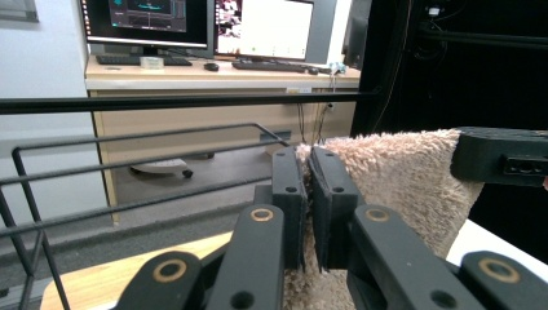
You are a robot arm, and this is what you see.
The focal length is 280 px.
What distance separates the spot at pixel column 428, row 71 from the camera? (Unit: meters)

Approximately 1.431 meters

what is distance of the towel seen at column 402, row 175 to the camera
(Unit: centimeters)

Approximately 13.9 centimeters

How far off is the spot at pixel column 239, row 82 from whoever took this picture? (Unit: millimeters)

Approximately 1379 millimeters

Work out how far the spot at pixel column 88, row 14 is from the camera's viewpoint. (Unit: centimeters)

Approximately 131.8 centimeters

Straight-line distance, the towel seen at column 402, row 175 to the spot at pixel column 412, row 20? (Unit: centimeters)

Approximately 147.9 centimeters

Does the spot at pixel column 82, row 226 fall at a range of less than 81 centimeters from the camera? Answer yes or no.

No

